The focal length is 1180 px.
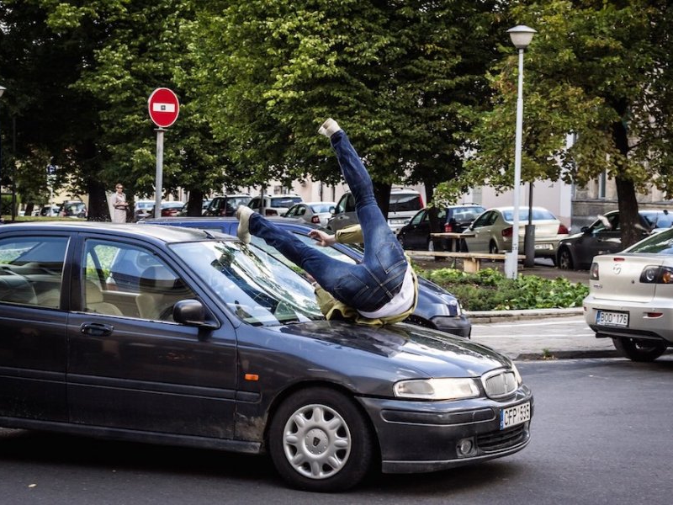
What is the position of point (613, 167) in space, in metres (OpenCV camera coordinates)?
(6.33, -1.93, 26.79)

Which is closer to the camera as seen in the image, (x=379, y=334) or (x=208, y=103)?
(x=379, y=334)

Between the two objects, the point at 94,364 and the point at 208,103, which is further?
the point at 208,103

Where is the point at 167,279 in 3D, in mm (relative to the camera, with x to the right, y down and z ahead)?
(-1020, 160, 7125)

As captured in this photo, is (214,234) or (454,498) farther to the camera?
(214,234)

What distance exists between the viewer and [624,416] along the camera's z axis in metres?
9.35

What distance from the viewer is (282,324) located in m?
6.98

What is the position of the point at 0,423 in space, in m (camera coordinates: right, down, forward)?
(-2.08, 1.06, 7.29)

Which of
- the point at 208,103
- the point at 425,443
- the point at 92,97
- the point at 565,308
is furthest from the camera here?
the point at 92,97

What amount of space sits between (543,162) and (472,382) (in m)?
20.9

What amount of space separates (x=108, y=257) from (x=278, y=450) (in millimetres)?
1693

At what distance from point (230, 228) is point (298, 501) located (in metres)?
8.21

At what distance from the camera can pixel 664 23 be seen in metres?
27.1

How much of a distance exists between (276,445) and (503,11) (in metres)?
24.9

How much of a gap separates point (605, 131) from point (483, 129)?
9.28 feet

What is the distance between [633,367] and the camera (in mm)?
12708

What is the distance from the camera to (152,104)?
1518 centimetres

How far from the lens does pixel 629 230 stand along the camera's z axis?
28.1 meters

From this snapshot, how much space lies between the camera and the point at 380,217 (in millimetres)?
7482

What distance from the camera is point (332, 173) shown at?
33.2 m

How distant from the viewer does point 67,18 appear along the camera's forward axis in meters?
39.5

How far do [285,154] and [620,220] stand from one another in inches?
383

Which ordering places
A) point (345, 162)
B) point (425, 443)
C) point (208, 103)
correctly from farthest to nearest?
point (208, 103) > point (345, 162) > point (425, 443)
